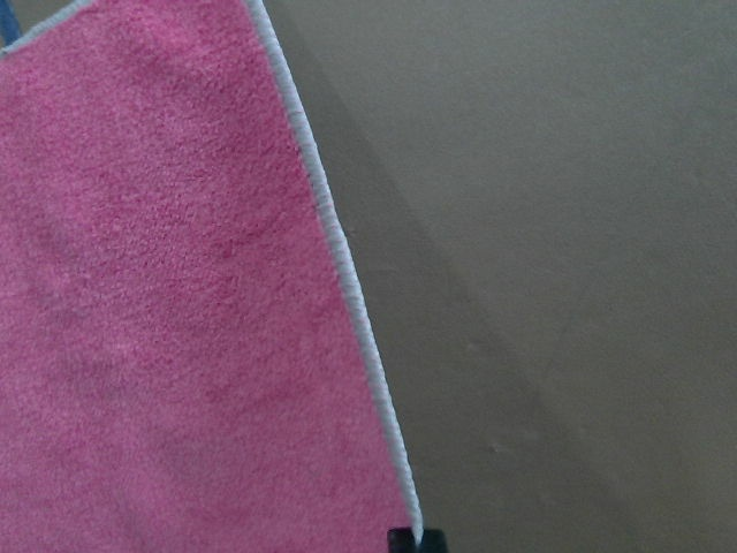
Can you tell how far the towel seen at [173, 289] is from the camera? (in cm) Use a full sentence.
From where the picture was taken, the towel seen at [173, 289] is about 21.1 cm away.
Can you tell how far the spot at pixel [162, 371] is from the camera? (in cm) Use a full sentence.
From where the picture was taken, the spot at pixel [162, 371] is about 21.2 cm away.
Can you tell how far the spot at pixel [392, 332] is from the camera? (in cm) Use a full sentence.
From where the picture was taken, the spot at pixel [392, 332] is about 19.5 cm away.
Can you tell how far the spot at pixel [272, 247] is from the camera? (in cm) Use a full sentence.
From where the picture was taken, the spot at pixel [272, 247] is about 20.2 cm away.
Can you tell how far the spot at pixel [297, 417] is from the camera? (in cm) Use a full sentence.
From where the picture was taken, the spot at pixel [297, 417] is about 19.9 cm away.
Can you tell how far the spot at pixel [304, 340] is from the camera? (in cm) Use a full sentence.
From where the picture was taken, the spot at pixel [304, 340] is about 19.9 cm away.
